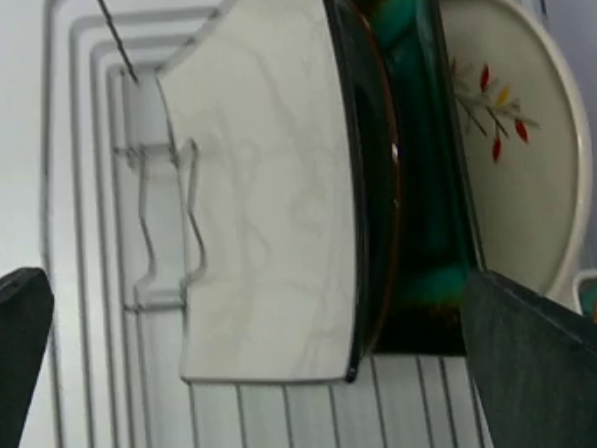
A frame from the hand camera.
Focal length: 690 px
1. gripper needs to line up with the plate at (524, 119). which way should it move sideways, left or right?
right
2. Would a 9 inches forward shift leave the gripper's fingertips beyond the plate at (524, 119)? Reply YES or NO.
YES
